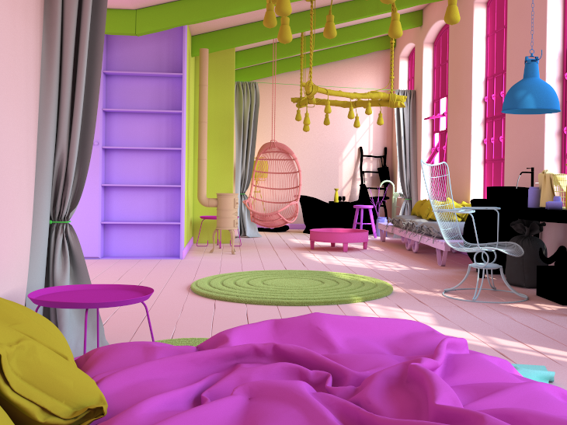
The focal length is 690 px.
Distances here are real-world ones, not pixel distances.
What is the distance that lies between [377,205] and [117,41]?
6247mm

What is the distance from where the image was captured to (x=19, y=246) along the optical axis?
150 inches

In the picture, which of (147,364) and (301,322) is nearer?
(147,364)

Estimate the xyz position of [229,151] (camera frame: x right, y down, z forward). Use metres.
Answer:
(-0.85, -0.96, 10.96)

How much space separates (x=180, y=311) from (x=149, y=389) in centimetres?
325

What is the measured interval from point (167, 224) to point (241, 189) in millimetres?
3471

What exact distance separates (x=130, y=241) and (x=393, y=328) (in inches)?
259

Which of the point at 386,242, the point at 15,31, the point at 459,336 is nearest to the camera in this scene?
the point at 15,31

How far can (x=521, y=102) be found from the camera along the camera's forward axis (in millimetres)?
6031

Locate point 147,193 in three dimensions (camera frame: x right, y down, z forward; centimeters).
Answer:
(-175, -25, 896)

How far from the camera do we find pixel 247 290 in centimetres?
609

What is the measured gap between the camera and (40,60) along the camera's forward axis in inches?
162

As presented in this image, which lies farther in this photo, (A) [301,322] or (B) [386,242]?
(B) [386,242]

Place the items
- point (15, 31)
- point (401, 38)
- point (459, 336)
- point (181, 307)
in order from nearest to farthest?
1. point (15, 31)
2. point (459, 336)
3. point (181, 307)
4. point (401, 38)

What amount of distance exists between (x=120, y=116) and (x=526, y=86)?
512 centimetres

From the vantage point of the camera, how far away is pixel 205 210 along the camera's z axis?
1098 centimetres

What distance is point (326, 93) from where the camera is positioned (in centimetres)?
939

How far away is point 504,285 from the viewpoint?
6.87 meters

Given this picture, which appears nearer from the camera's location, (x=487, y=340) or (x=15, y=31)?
(x=15, y=31)

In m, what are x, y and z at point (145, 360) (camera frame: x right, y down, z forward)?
(-0.49, 0.53, 2.49)

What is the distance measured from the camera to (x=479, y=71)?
9587 mm

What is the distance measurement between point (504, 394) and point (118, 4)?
674 centimetres

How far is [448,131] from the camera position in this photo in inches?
419
